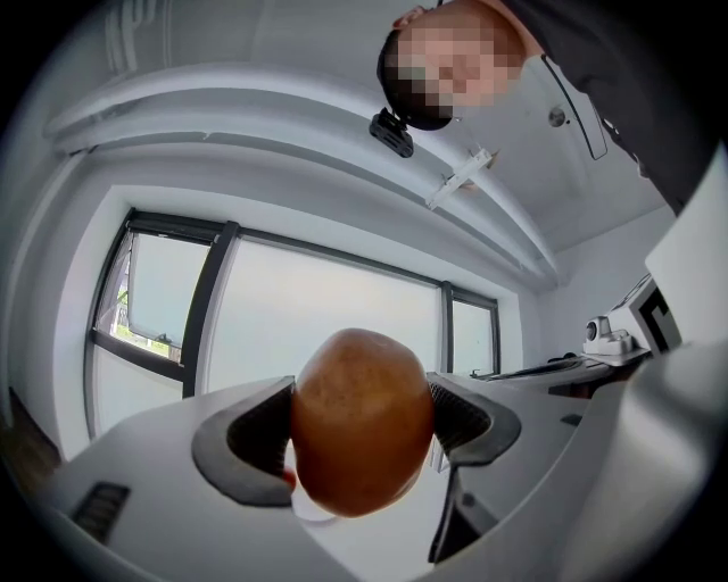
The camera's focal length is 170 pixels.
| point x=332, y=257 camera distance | 108.5 cm |
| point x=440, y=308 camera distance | 139.7 cm |
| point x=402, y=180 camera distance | 75.8 cm |
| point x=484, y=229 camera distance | 98.7 cm |
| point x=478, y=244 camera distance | 122.8 cm |
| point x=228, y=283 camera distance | 82.4 cm |
